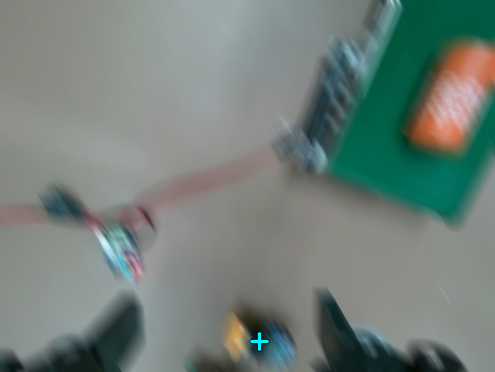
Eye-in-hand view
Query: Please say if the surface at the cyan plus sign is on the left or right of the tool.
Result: Right
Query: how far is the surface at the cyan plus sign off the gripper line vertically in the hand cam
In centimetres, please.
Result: Down 13.5 cm
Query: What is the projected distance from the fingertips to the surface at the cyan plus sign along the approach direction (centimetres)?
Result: 18.0 cm
